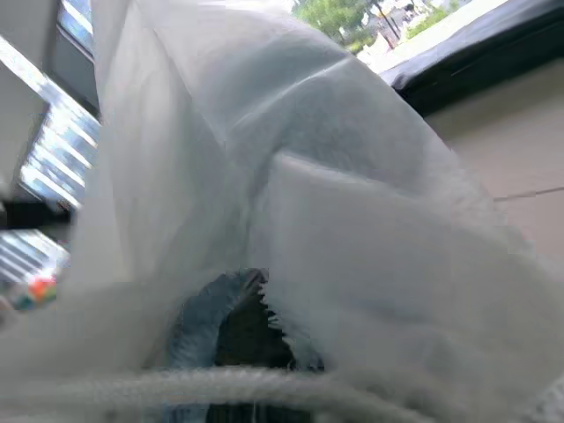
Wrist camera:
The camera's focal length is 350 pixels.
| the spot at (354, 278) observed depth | 66 millimetres |
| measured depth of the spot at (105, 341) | 88 millimetres |
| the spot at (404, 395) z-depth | 57 millimetres |
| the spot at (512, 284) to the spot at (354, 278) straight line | 33 millimetres |
